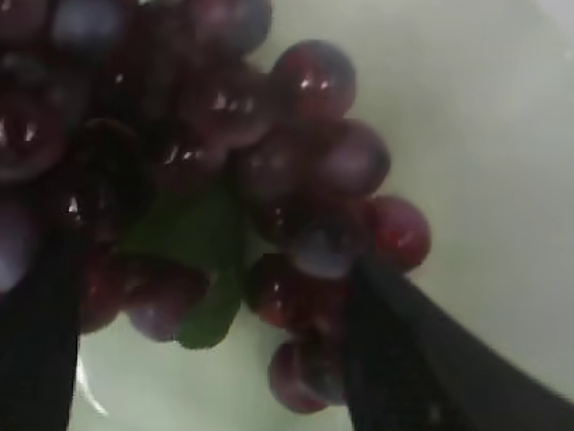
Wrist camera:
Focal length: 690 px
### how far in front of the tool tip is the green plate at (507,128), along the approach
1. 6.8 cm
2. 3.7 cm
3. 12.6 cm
1. 6.8 cm

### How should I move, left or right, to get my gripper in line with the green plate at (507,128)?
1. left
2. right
2. right

